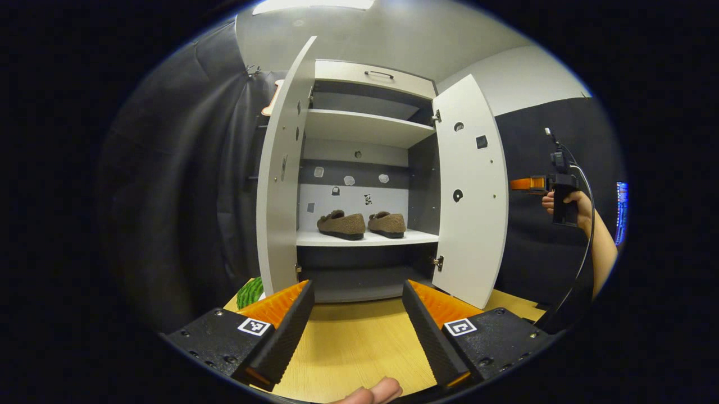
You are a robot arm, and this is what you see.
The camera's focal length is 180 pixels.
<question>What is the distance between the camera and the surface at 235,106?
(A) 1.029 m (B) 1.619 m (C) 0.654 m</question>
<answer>(C)</answer>
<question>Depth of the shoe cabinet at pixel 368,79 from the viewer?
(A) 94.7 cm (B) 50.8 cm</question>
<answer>(B)</answer>
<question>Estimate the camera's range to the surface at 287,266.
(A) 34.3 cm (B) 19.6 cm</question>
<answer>(A)</answer>
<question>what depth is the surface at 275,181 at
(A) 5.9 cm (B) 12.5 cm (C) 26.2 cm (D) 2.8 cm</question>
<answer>(C)</answer>
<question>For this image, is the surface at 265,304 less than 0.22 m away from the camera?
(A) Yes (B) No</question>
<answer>(A)</answer>
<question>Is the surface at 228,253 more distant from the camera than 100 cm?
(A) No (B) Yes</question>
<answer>(A)</answer>
